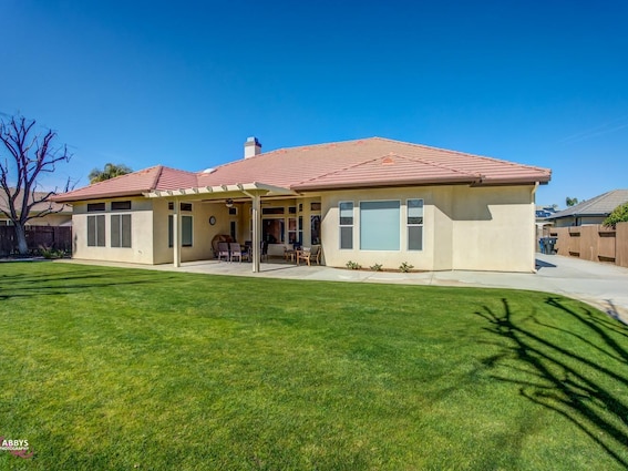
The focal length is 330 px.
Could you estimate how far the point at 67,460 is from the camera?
2.14 metres

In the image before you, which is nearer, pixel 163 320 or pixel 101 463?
pixel 101 463

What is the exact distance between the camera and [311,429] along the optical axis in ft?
8.08

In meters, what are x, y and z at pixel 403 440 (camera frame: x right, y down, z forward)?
(0.64, 1.45, 2.33)

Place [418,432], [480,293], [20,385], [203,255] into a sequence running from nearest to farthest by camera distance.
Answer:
[418,432], [20,385], [480,293], [203,255]

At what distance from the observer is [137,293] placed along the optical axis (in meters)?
7.83

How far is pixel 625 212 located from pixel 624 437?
2083 centimetres

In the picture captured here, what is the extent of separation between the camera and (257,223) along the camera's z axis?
39.8ft

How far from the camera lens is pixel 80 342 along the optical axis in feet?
14.1

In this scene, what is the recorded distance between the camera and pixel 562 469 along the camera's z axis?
2.07 metres

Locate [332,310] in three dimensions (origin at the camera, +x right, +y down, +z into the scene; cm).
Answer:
(35, 138, 607)

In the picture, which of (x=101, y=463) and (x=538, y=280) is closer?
(x=101, y=463)

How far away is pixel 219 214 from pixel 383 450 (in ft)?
53.6

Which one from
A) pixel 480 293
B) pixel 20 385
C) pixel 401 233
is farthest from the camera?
pixel 401 233

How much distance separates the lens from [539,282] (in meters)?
9.63

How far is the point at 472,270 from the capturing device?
12296 mm

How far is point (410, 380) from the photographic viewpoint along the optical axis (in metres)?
3.25

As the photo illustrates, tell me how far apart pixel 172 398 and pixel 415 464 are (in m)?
2.05

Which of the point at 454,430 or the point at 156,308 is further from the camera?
the point at 156,308

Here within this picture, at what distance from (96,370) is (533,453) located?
3940mm

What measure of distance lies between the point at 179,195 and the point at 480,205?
11722mm

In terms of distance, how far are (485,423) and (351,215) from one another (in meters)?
10.5

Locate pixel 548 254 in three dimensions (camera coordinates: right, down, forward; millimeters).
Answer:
(15242, 1196, 21296)
